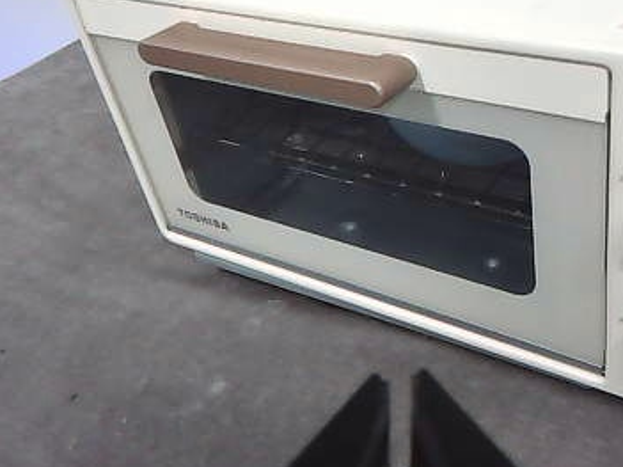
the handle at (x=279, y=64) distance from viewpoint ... 33.3cm
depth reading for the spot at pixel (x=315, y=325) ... 48.4cm
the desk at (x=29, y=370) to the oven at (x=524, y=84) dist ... 35.5cm
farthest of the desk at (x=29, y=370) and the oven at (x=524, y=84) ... the desk
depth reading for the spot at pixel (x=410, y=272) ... 41.1cm
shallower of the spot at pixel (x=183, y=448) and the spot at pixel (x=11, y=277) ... the spot at pixel (x=183, y=448)
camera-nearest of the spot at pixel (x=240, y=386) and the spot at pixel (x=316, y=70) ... the spot at pixel (x=316, y=70)
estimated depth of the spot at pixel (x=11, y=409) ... 48.3cm
